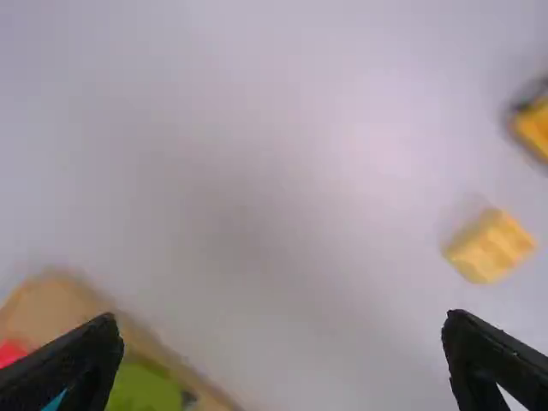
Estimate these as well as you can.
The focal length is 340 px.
distance gripper fingertips→the light yellow block seen at 491,246? No need to be exact. -> 212 mm
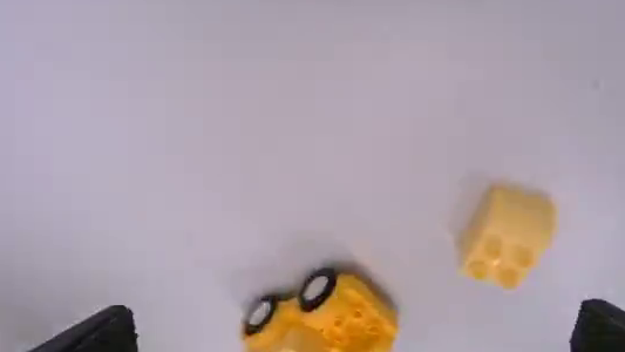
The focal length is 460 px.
distance gripper fingertips→the paler yellow block seen at 510,230? No need to be exact. -> 147 mm
